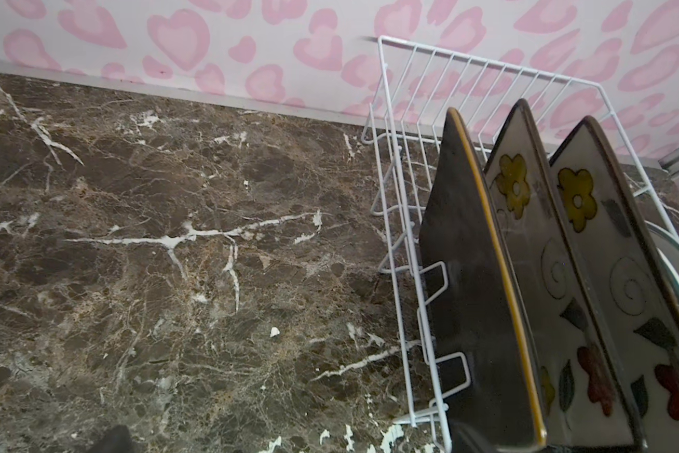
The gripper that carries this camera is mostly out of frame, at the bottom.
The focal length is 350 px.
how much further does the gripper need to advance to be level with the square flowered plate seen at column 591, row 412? The square flowered plate seen at column 591, row 412 is 69 millimetres ahead.
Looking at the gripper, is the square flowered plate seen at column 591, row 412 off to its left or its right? My answer: right.
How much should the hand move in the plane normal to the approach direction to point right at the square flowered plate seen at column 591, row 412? To line the gripper up with the square flowered plate seen at column 591, row 412 in its own frame, it should move 163 millimetres to the right and 73 millimetres down.
